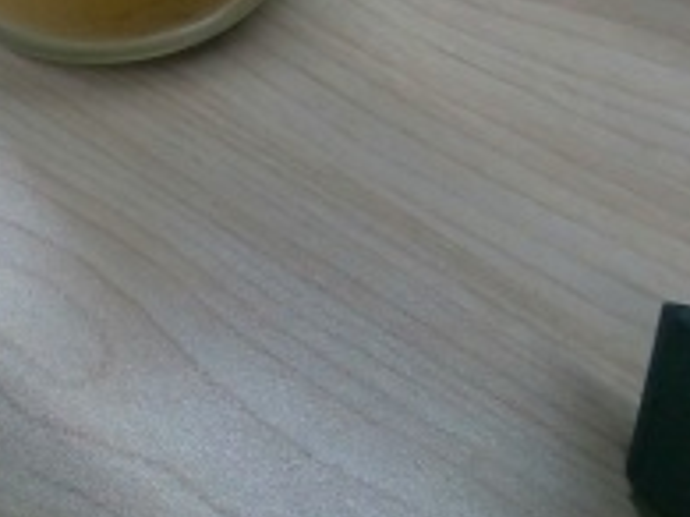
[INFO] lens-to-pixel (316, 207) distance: 123 mm
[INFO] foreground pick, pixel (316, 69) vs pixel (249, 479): pixel (249, 479)
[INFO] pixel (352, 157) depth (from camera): 129 mm
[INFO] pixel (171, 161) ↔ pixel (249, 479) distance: 53 mm
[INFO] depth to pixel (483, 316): 118 mm
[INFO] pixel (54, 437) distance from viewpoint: 97 mm
